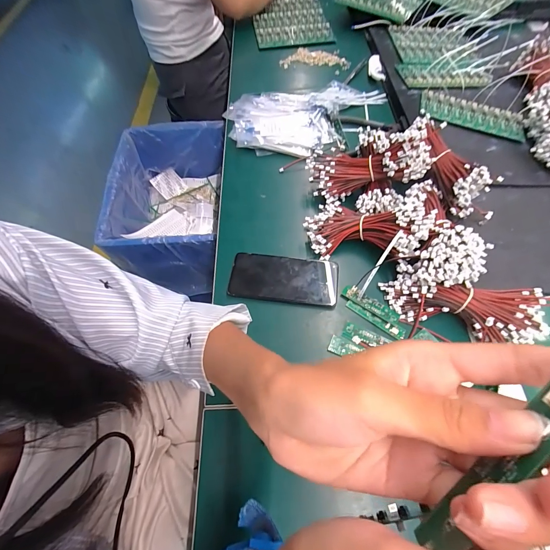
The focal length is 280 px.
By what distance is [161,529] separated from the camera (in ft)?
1.26

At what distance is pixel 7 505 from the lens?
215 mm

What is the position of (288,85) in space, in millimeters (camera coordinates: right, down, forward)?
(31, -422, 628)

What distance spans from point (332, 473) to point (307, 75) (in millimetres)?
750

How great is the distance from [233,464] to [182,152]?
815 millimetres

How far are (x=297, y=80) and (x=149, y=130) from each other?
0.43m

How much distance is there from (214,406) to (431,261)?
1.072ft

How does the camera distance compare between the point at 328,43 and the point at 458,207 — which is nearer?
the point at 458,207

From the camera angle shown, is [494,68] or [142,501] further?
[494,68]

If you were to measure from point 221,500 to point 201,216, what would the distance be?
0.69m

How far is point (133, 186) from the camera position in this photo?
0.78 m

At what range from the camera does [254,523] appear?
0.20m

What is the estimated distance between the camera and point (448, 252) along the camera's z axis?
34.3 centimetres

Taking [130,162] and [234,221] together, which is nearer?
[234,221]

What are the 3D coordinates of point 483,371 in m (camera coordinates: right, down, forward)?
(0.085, 0.039, 0.110)

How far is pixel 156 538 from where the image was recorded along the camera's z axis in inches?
15.05

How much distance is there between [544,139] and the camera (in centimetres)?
47.3

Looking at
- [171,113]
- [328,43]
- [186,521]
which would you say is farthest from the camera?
[171,113]

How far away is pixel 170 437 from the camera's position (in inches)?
18.15

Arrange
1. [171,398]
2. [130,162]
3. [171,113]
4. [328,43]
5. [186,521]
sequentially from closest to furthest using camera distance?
[186,521] < [171,398] < [328,43] < [130,162] < [171,113]

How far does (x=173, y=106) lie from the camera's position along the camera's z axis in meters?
0.95

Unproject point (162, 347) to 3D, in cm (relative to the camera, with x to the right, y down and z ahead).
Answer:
(-11.0, 7.1, 27.6)

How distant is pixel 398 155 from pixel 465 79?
1.177 ft
